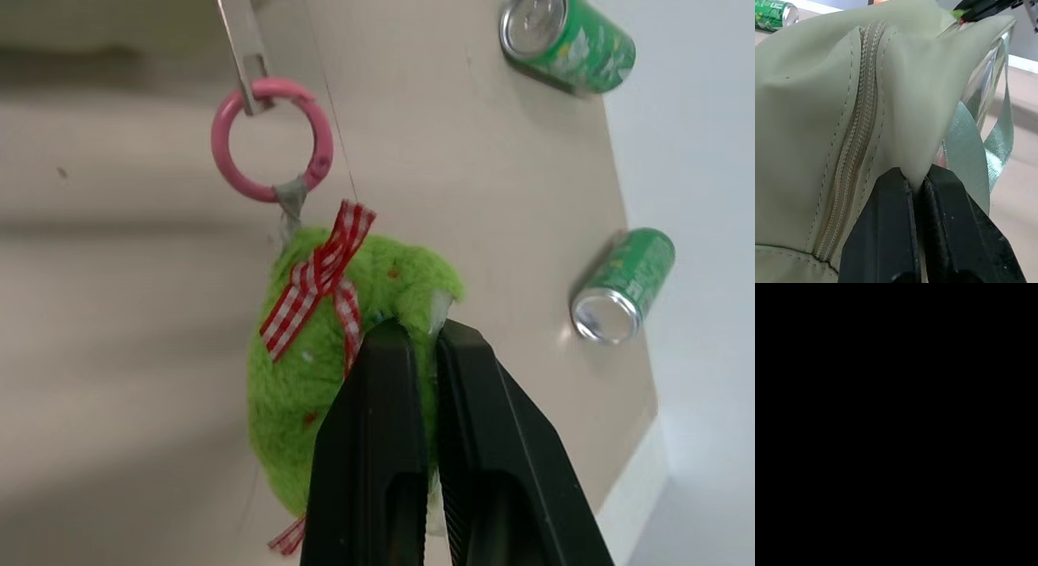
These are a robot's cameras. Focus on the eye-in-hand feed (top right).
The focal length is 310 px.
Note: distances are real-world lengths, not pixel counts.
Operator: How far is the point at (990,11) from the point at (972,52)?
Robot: 12 inches
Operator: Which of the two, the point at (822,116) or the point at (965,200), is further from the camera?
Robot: The point at (822,116)
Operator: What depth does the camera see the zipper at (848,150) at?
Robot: 4 inches
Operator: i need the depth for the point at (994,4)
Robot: 14 inches
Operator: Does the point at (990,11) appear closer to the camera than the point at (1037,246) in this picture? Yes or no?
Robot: No
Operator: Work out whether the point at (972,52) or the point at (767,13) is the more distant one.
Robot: The point at (767,13)
